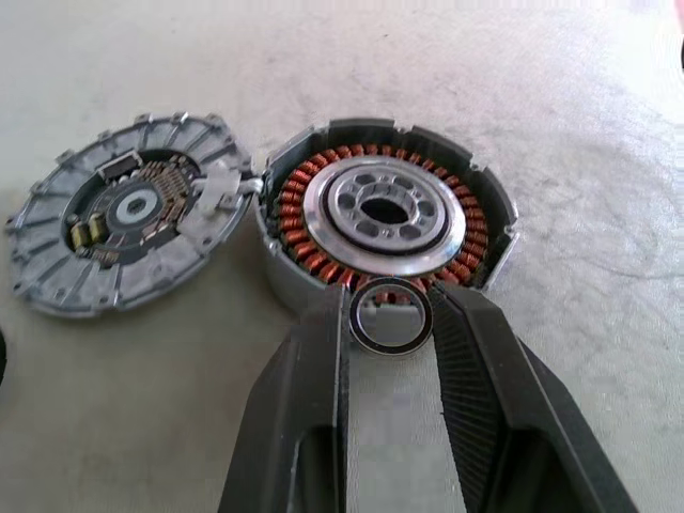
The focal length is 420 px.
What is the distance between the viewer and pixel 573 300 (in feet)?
0.525

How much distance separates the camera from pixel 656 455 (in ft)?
0.424

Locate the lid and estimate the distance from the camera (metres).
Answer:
[126, 223], 0.144 metres

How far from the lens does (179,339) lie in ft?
0.446

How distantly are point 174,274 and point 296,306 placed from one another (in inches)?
1.54

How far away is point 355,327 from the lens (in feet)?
0.399

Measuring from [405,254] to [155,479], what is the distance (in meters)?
0.096

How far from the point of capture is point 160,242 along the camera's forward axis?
0.134 meters

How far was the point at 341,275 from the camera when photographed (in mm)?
129

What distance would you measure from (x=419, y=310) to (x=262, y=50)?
19.4 centimetres

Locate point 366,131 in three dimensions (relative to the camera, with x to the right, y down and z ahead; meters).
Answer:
(0.008, -0.050, 0.163)

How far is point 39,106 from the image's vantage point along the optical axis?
0.194 metres

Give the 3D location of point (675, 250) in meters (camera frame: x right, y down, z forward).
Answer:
(0.146, -0.005, 0.182)

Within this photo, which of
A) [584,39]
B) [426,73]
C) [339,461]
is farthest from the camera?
[584,39]

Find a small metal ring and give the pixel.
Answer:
[390,316]

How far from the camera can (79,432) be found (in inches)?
4.59

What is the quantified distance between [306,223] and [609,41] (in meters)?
0.299

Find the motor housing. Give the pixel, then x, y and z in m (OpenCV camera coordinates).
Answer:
(387, 214), at (0.015, -0.017, 0.150)

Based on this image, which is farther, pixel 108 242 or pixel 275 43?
pixel 275 43

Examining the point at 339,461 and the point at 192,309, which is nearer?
the point at 339,461
